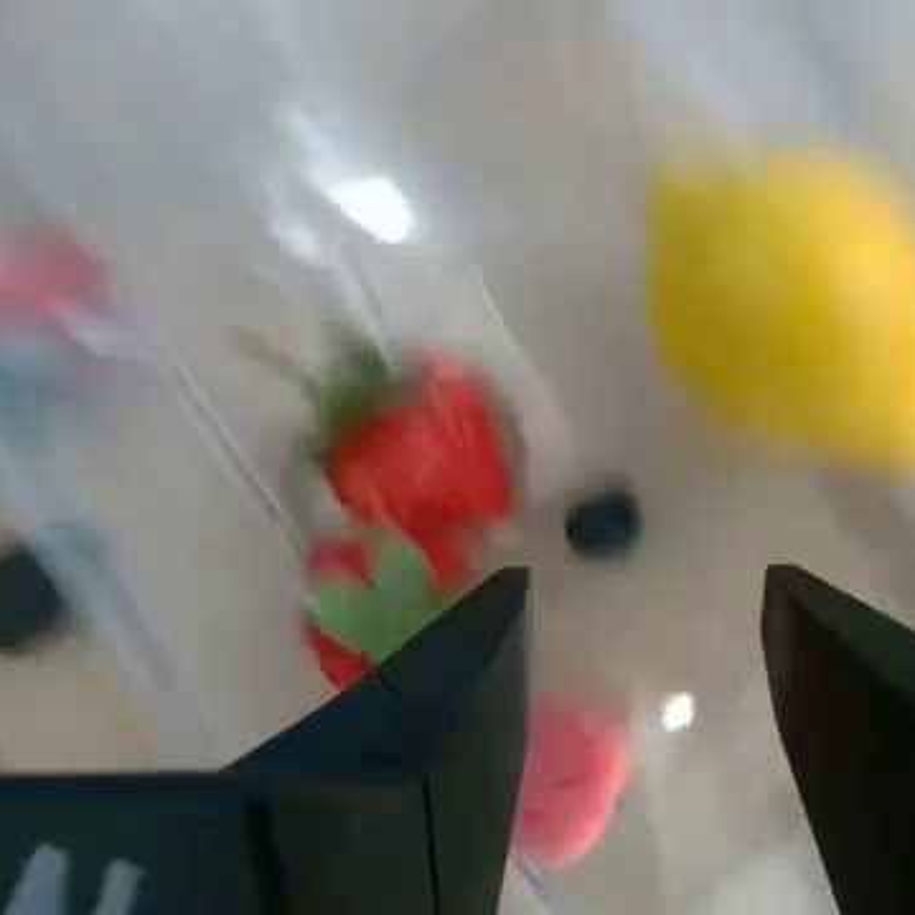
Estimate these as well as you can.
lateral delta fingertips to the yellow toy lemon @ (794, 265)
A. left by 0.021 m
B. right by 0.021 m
B. right by 0.021 m
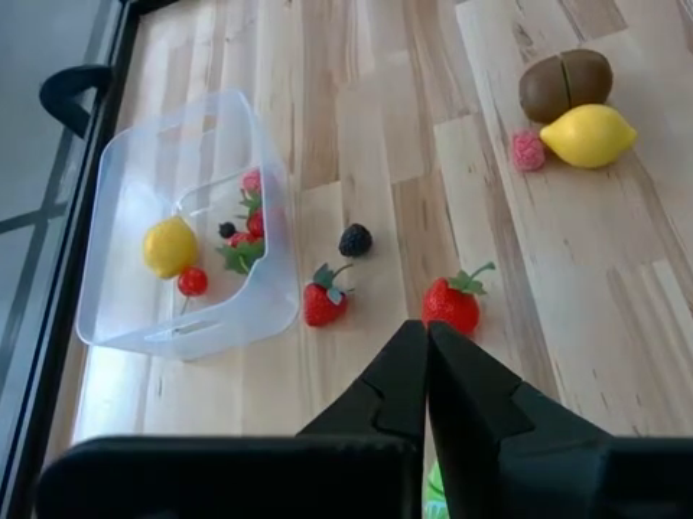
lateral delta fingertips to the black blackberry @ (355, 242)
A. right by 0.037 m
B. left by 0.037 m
B. left by 0.037 m
